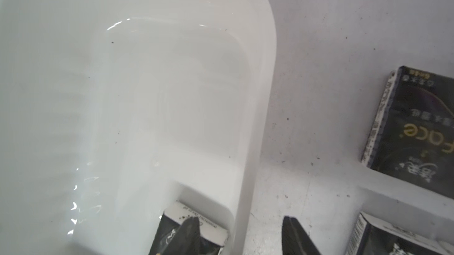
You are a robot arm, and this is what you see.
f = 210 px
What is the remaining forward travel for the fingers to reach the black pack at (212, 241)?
around 0.026 m

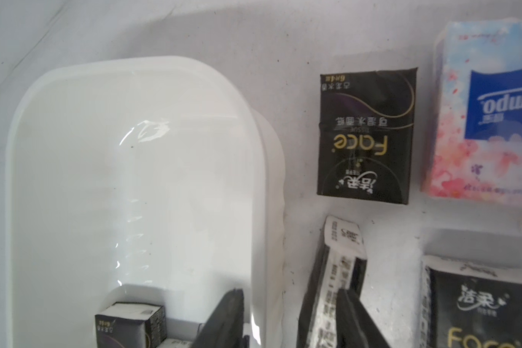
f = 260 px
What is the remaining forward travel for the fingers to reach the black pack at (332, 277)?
around 0.019 m

